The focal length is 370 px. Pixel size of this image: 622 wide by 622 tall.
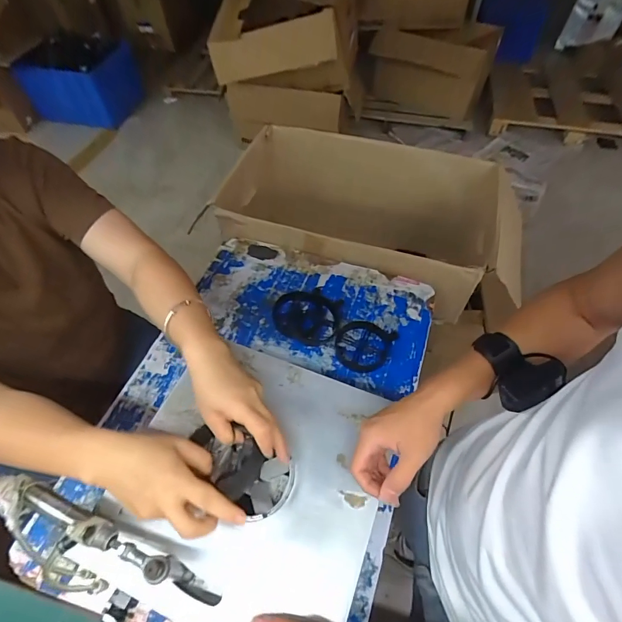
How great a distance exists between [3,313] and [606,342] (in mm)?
799

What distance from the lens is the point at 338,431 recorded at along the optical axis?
1.549 feet

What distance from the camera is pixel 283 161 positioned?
1.16 metres

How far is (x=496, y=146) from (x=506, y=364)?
2454mm

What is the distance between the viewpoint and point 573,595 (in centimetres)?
25.8

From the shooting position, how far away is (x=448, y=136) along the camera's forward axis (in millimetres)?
2527

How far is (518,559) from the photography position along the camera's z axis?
1.023 feet

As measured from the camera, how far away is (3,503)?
35.3 centimetres

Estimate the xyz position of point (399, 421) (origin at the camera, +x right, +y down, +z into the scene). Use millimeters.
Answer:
(93, 117, 392)

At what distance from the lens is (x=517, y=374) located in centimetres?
39.4

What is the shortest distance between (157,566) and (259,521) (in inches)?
4.50

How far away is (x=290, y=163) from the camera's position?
3.790ft

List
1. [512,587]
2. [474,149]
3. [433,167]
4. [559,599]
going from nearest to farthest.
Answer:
[559,599] → [512,587] → [433,167] → [474,149]

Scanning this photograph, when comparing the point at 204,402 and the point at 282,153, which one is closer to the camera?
the point at 204,402

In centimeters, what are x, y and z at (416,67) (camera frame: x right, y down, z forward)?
(62.0, -143.1, 217.3)

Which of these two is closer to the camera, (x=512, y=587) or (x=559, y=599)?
(x=559, y=599)

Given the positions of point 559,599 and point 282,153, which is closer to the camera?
point 559,599

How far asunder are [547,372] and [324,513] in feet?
0.95

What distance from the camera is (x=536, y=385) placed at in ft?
1.26

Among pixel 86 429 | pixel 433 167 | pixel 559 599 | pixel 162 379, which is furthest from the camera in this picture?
pixel 433 167

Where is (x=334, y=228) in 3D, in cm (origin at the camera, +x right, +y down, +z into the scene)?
(7.8, -27.4, 122.6)

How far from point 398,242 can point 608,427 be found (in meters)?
1.08

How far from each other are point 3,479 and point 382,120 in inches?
108.26
